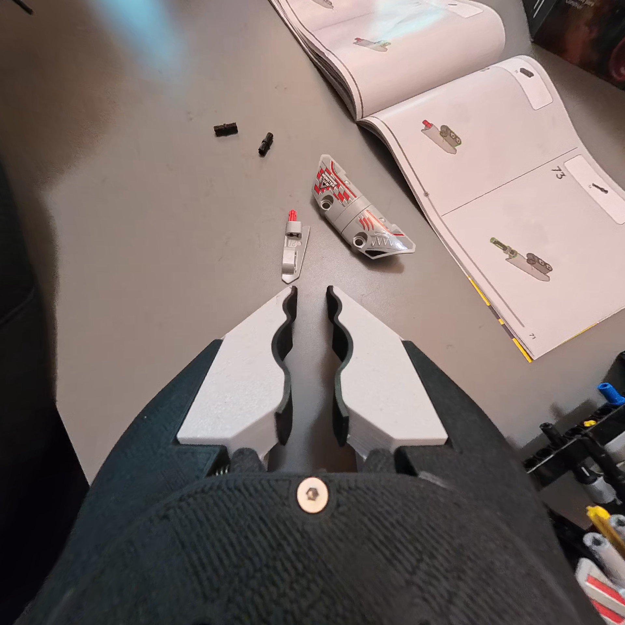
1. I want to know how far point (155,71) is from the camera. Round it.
about 0.20 m
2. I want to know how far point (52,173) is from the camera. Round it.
about 0.18 m
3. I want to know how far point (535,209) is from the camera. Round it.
about 0.17 m
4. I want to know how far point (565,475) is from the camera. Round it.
about 0.13 m
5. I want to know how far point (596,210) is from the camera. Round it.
about 0.17 m
